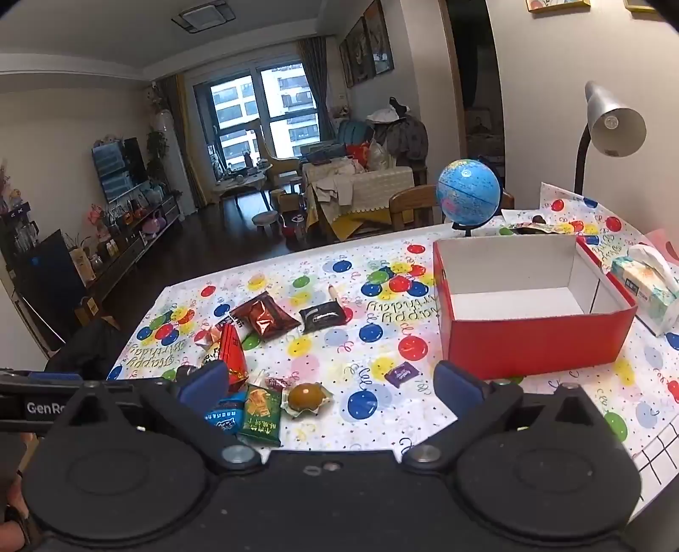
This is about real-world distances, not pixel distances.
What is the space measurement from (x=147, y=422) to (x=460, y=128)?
8.258 ft

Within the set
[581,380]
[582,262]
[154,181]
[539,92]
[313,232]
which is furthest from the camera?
[154,181]

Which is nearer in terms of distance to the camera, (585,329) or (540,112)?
(585,329)

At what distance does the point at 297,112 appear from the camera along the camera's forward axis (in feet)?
14.427

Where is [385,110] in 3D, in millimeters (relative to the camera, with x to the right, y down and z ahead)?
(393, -1360, 2109)

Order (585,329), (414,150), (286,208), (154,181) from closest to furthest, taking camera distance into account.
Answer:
(585,329), (414,150), (286,208), (154,181)

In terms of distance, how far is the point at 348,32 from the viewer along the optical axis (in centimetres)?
286.1

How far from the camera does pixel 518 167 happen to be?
3.666 feet

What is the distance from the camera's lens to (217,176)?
462.8 centimetres

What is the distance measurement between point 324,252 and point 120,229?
123.32 inches

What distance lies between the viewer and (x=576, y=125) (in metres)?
0.697

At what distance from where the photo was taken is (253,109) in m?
4.299

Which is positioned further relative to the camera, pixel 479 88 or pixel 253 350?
pixel 479 88

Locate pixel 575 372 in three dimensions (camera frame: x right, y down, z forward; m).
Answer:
(0.341, 0.116, 0.337)

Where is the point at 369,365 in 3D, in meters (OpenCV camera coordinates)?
(0.052, 0.109, 0.444)

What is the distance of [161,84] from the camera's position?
3.605 m

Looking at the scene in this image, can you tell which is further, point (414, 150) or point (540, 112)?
point (414, 150)

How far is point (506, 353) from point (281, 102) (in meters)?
5.059

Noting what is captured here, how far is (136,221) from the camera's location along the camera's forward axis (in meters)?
3.119

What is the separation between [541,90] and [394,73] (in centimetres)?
172.0

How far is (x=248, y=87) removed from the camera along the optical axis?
13.423 ft

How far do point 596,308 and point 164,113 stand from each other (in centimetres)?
521.8

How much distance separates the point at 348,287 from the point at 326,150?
8.808 feet
